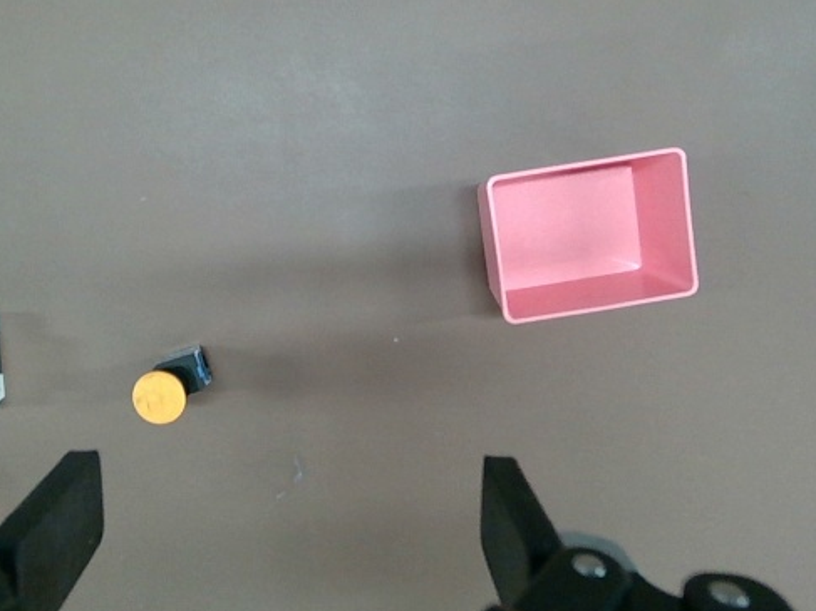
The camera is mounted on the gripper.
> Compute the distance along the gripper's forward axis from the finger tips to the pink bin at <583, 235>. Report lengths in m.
0.373 meters
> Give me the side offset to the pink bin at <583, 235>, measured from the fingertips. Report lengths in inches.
Right 8.5 inches
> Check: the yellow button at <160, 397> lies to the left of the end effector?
Yes
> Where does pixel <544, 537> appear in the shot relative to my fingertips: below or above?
Below
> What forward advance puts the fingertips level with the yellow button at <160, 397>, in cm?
29.3 centimeters
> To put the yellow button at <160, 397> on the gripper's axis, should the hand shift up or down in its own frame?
Down
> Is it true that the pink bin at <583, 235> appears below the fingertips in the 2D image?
No
